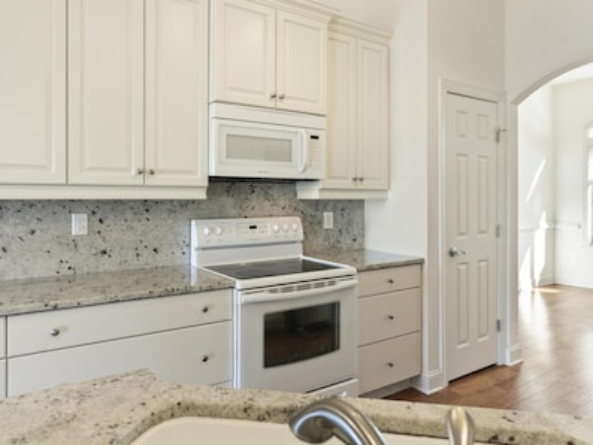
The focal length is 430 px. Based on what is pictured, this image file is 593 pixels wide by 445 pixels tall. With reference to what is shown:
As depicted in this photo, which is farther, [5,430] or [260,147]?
[260,147]

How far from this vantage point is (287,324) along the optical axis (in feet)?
7.82

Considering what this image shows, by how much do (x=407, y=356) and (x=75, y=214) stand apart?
89.0 inches

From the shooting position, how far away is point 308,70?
2.76 meters

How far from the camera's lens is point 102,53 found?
214cm

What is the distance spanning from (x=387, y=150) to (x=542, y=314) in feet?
11.0

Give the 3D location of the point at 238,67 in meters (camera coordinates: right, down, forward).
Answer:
(-0.34, -0.90, 2.50)

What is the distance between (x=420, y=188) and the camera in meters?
3.06

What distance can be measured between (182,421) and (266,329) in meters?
1.48

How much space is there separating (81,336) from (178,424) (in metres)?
1.28

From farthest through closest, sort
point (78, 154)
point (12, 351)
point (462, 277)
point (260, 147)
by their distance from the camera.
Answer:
point (462, 277) > point (260, 147) > point (78, 154) > point (12, 351)

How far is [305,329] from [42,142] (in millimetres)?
1601

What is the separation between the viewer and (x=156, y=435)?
799mm

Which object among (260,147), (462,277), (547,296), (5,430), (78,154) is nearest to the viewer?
(5,430)

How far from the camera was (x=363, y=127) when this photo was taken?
3135 millimetres

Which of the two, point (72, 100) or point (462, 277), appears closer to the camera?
point (72, 100)

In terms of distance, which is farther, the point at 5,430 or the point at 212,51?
the point at 212,51

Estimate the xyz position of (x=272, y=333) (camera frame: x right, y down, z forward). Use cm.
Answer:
(-12, 58, 234)

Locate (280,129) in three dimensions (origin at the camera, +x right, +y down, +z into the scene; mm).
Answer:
(-98, -584, 2670)

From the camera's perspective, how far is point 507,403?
9.57 ft

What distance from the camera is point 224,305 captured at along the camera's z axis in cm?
224

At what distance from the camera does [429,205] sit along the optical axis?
3.02 m

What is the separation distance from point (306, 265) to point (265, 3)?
1621 mm
